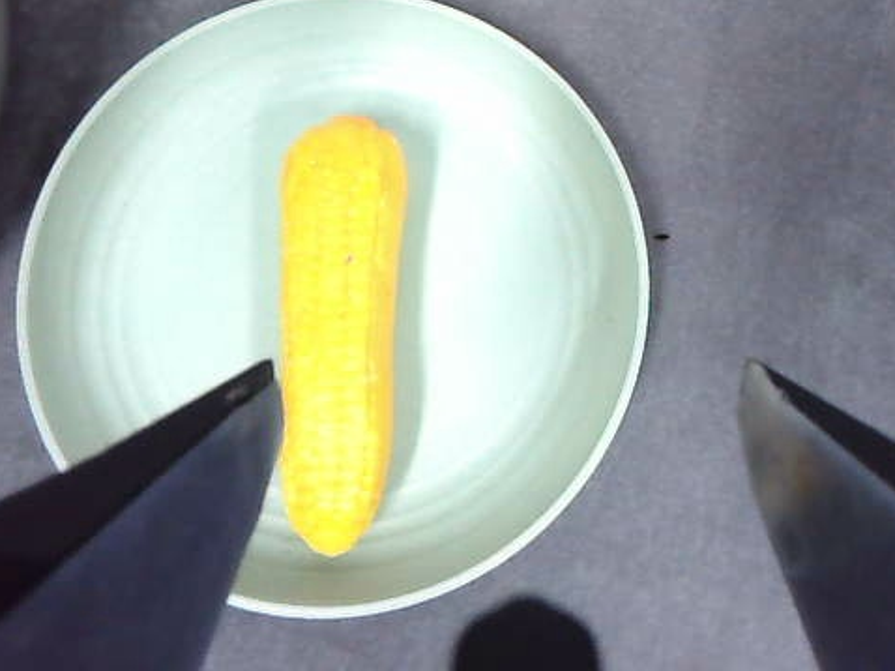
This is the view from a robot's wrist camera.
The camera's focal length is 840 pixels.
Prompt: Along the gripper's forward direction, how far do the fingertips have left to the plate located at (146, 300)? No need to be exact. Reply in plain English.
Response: Ignoring sideways offset, the plate located at (146, 300) is ahead of the fingertips along the tool axis by 6in.

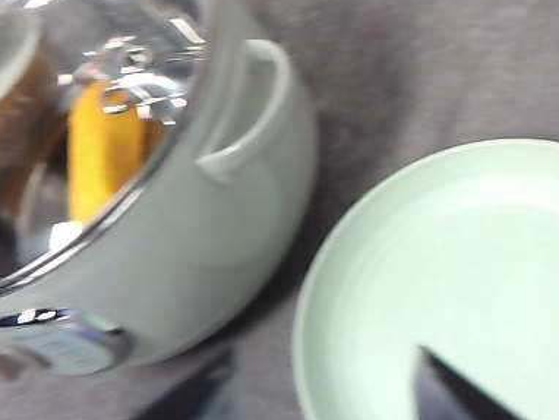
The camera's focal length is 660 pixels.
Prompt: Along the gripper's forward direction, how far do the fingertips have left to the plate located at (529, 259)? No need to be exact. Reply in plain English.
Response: Ignoring sideways offset, the plate located at (529, 259) is ahead of the fingertips along the tool axis by 8in.

